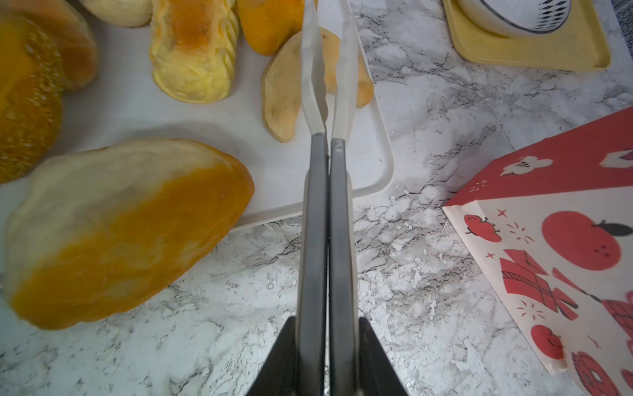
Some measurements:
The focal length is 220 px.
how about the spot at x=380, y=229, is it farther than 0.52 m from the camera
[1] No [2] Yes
[1] No
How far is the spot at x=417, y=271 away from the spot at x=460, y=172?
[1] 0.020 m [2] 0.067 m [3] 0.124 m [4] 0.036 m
[3] 0.124 m
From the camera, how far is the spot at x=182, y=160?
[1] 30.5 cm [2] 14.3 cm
[2] 14.3 cm
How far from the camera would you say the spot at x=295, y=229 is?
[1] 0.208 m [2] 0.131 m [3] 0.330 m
[1] 0.208 m
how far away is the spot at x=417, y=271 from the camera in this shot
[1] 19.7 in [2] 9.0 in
[2] 9.0 in
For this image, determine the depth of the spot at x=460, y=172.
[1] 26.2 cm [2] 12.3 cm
[1] 26.2 cm
